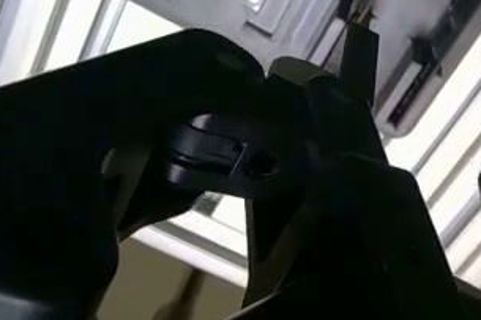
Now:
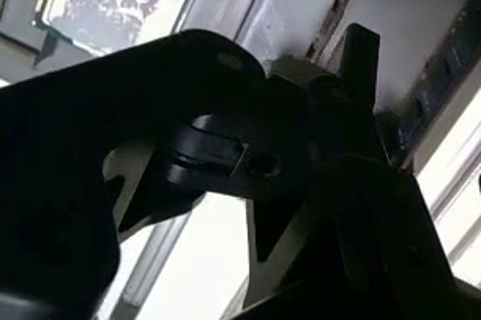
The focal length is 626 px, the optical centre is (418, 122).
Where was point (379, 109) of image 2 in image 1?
[417, 34]
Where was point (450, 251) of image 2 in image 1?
[464, 152]
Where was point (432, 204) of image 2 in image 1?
[452, 113]
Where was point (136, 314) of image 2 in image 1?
[217, 204]
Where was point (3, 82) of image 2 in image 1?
[140, 11]
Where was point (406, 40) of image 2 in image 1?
out of view
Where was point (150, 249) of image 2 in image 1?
hidden
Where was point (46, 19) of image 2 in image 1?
out of view
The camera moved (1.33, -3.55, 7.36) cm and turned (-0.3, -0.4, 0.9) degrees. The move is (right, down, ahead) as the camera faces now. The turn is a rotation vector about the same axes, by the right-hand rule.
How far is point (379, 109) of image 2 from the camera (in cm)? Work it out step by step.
Same point in image 1: (417, 34)
Lens distortion: small
Corrected for the turn = (417, 34) rotated by (0.3, 0.4, -0.9) degrees = (420, 31)
Parallax in y = 31 − 109 = -78 px
Pixels from centre = 31 − 122 = -91 px
Depth = (focal length × move down − pixels from centre × move ahead) / parallax = (626 × (-3.55) − (-91) × 7.36) / (-78) = (-2222.3 − (-669.76)) / (-78) = -1552.54 / (-78) = 19.9 cm
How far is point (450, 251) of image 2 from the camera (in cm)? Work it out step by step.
Same point in image 1: (464, 152)
Lens distortion: small
Corrected for the turn = (464, 152) rotated by (0.3, 0.4, -0.9) degrees = (469, 148)
Parallax in y = 148 − 251 = -103 px
Pixels from centre = 148 − 122 = 26 px
Depth = (focal length × move down − pixels from centre × move ahead) / parallax = (626 × (-3.55) − 26 × 7.36) / (-103) = (-2222.3 − 191.36) / (-103) = -2413.66 / (-103) = 23.4 cm
